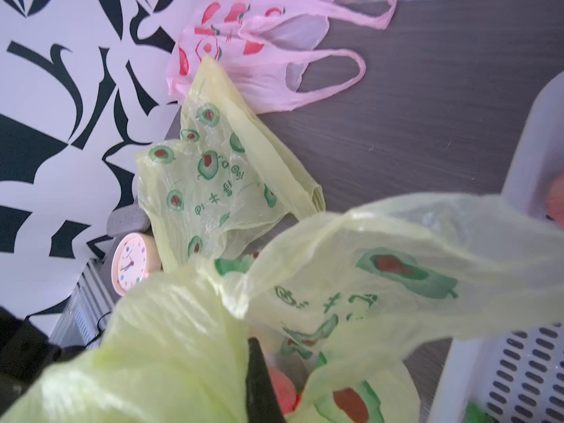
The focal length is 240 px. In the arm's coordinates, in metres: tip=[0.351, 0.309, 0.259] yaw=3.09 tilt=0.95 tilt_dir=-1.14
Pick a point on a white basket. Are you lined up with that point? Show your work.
White basket: at (530, 376)
Spot straight below the gripper: (359, 320)
Error right in the image ≈ 0.131 m
Error up in the image ≈ -0.036 m
Image right, in the arm's axes = (cos(yaw), sin(yaw)) = (cos(3.09), sin(3.09)) = (-0.999, 0.052)
Image up, in the arm's axes = (-sin(yaw), cos(yaw)) = (-0.052, -0.999)
Move = error right × image right + error up × image up = 0.131 × (-0.999, 0.052) + (-0.036) × (-0.052, -0.999) = (-0.129, 0.043) m
Target = tip + move = (0.351, 0.309) + (-0.129, 0.043) = (0.222, 0.352) m
Length of the move = √((-0.129)² + 0.043²) = 0.136 m
Lined up (within 0.02 m)? 0.136 ≥ 0.02, so no
